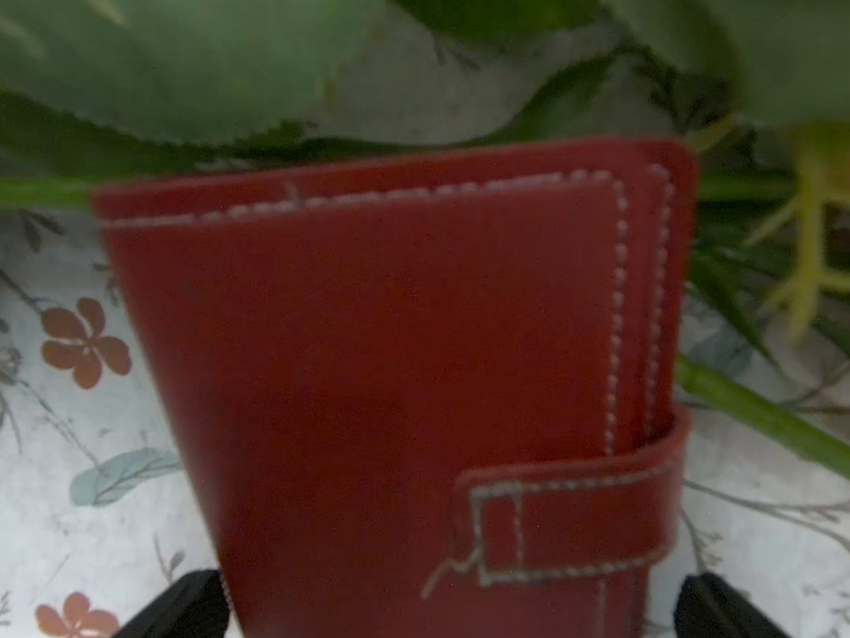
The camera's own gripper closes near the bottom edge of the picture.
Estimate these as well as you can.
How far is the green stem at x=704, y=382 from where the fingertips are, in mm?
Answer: 60 millimetres
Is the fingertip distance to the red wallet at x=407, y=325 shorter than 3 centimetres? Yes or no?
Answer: no
